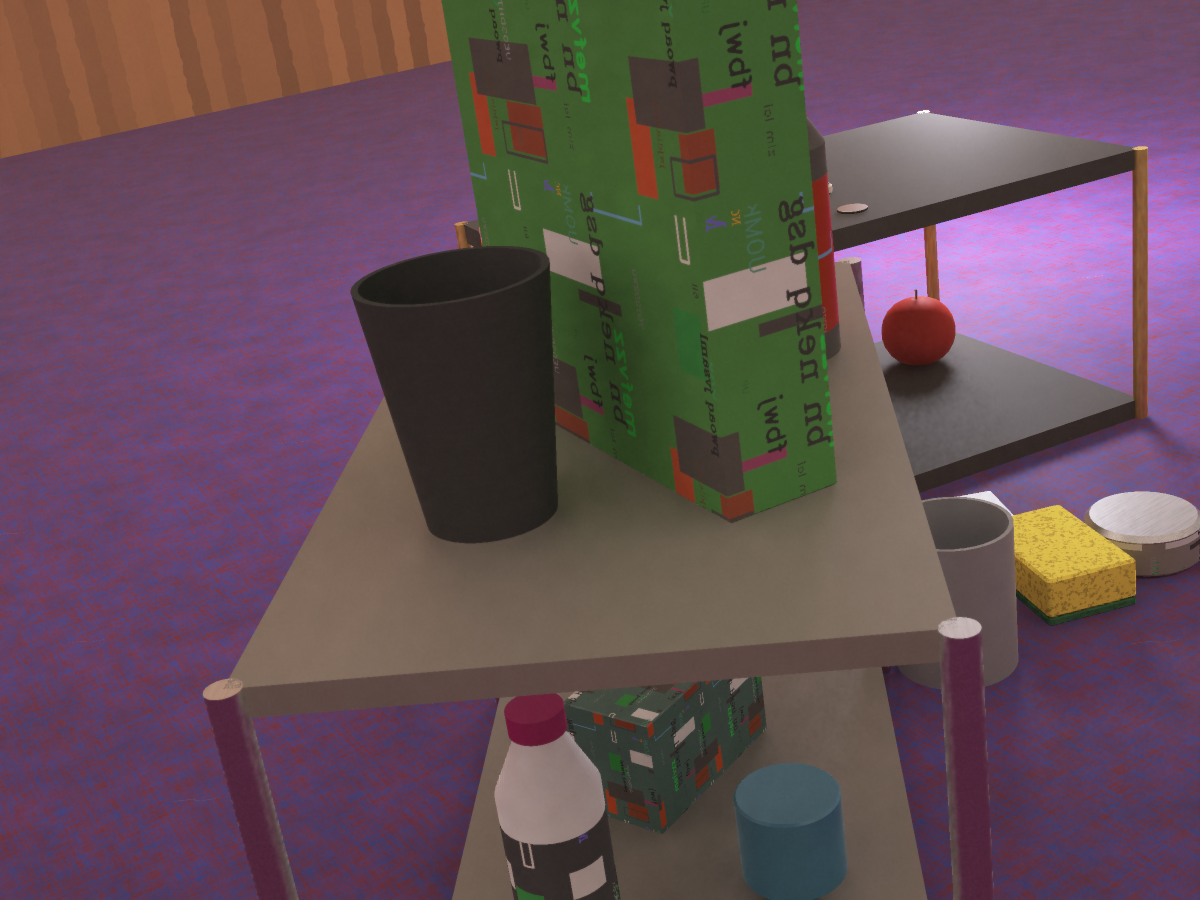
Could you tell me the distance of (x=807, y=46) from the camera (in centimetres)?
368.1

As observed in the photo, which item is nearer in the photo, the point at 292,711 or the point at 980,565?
the point at 292,711

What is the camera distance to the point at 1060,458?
52.92 inches

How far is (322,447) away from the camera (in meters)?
1.62

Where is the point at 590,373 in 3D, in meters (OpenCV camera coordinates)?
(-0.004, -0.035, 0.706)

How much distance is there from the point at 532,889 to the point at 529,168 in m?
0.36

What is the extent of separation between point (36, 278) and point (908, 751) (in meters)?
1.97

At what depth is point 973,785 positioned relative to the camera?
546 millimetres

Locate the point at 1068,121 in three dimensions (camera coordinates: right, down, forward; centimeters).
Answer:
(78.2, -54.8, 256.0)

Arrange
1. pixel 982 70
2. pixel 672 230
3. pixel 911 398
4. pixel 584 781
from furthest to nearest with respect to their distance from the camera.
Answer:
1. pixel 982 70
2. pixel 911 398
3. pixel 584 781
4. pixel 672 230

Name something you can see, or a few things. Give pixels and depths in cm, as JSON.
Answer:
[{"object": "sponge", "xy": [1069, 567], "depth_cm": 108.7}, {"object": "box", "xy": [664, 742], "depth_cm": 89.4}]

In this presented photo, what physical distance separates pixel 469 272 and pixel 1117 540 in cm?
64.9

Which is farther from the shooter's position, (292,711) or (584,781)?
(584,781)

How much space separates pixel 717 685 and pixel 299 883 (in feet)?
0.92

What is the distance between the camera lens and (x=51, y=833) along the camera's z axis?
101.7cm

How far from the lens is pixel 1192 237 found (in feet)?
6.17

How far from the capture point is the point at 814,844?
821 mm

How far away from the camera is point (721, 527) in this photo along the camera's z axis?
24.75 inches
